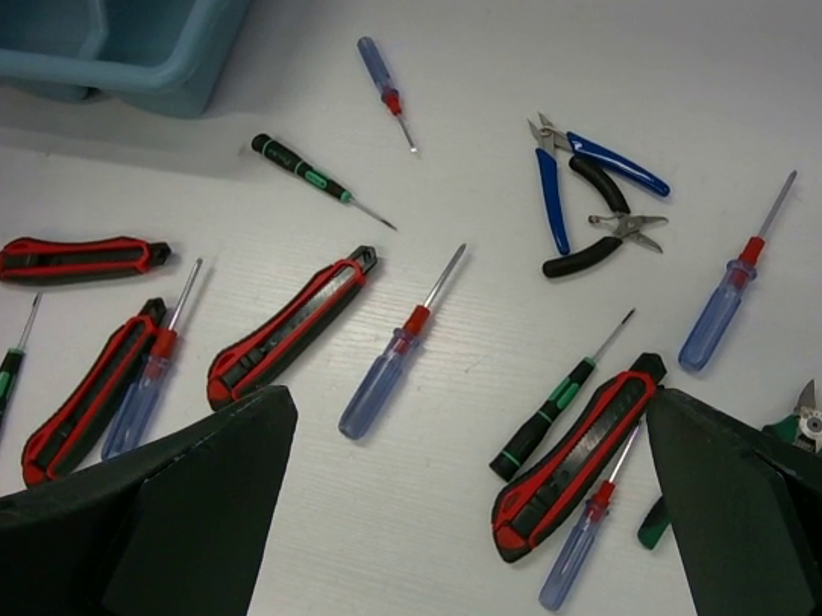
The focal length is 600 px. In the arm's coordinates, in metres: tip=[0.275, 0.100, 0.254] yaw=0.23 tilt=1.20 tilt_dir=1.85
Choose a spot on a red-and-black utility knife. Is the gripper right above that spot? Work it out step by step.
Red-and-black utility knife: pixel (580, 455)
Going straight down, the gripper lands at: (521, 475)
Gap right in the image ≈ 0.036 m
Gap up in the image ≈ 0.011 m
Image right, in the arm's axes = (cos(yaw), sin(yaw)) = (cos(0.23), sin(0.23)) = (0.974, 0.228)
Image up, in the arm's axes = (-sin(yaw), cos(yaw)) = (-0.228, 0.974)
Move = gap right × image right + gap up × image up = 0.036 × (0.974, 0.228) + 0.011 × (-0.228, 0.974) = (0.033, 0.019) m
New position = tip + move = (0.275, 0.100) + (0.033, 0.019) = (0.308, 0.119) m
Length of the move = √(0.033² + 0.019²) = 0.038 m
Lined up (within 0.02 m)? 0.038 ≥ 0.02, so no
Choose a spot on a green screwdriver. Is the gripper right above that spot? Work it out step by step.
Green screwdriver: pixel (555, 402)
Going straight down, the gripper lands at: (521, 475)
Gap right in the image ≈ 0.023 m
Gap up in the image ≈ 0.046 m
Image right, in the arm's axes = (cos(yaw), sin(yaw)) = (cos(0.23), sin(0.23)) = (0.974, 0.228)
Image up, in the arm's axes = (-sin(yaw), cos(yaw)) = (-0.228, 0.974)
Move = gap right × image right + gap up × image up = 0.023 × (0.974, 0.228) + 0.046 × (-0.228, 0.974) = (0.012, 0.050) m
New position = tip + move = (0.275, 0.100) + (0.012, 0.050) = (0.287, 0.150) m
Length of the move = √(0.012² + 0.050²) = 0.051 m
Lined up (within 0.02 m)? 0.051 ≥ 0.02, so no
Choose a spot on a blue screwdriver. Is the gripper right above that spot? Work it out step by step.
Blue screwdriver: pixel (590, 524)
Going straight down, the gripper lands at: (521, 475)
Gap right in the image ≈ 0.040 m
Gap up in the image ≈ -0.029 m
Image right, in the arm's axes = (cos(yaw), sin(yaw)) = (cos(0.23), sin(0.23)) = (0.974, 0.228)
Image up, in the arm's axes = (-sin(yaw), cos(yaw)) = (-0.228, 0.974)
Move = gap right × image right + gap up × image up = 0.040 × (0.974, 0.228) + (-0.029) × (-0.228, 0.974) = (0.046, -0.019) m
New position = tip + move = (0.275, 0.100) + (0.046, -0.019) = (0.321, 0.081) m
Length of the move = √(0.046² + (-0.019)²) = 0.050 m
Lined up (within 0.02 m)? 0.050 ≥ 0.02, so no
